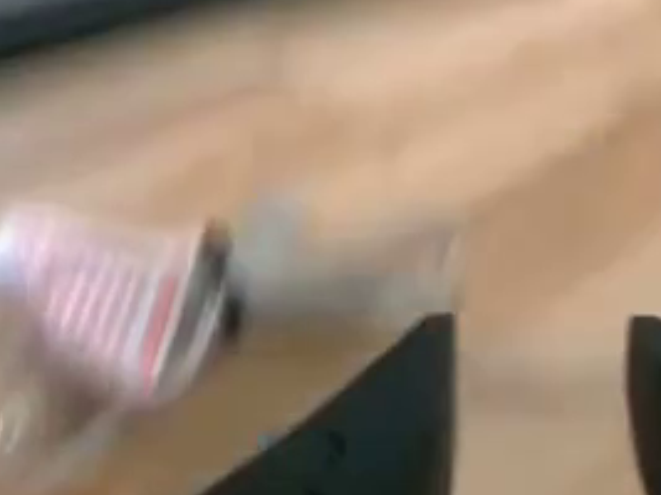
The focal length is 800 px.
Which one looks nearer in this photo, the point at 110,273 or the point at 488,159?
the point at 110,273

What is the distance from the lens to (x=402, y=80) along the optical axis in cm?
36.5

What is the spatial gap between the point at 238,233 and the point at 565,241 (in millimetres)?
133

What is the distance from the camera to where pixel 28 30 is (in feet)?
1.122

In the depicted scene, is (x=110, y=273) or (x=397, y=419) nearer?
(x=397, y=419)

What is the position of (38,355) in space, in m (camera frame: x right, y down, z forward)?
(-0.088, 0.033, 0.269)

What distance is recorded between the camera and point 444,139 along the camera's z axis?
1.147ft

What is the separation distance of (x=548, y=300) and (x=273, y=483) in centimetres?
26.3

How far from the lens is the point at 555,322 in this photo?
0.306 meters

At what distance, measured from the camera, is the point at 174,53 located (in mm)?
356

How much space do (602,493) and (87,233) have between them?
0.671 ft

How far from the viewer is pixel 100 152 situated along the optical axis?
32.5 cm

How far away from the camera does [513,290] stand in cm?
31.2

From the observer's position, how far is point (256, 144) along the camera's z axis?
33.6 centimetres

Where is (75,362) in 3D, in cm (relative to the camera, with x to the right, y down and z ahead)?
(-7.0, 3.2, 24.5)

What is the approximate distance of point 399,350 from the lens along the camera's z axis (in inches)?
3.70

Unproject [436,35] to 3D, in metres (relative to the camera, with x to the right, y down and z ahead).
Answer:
(0.052, -0.103, 0.383)

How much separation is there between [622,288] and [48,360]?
213mm

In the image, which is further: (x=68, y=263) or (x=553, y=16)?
(x=553, y=16)

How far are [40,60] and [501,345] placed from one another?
0.214 m

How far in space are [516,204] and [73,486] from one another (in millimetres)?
194

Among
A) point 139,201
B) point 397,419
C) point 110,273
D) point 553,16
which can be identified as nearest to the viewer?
point 397,419

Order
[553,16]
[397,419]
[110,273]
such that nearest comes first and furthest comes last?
[397,419]
[110,273]
[553,16]
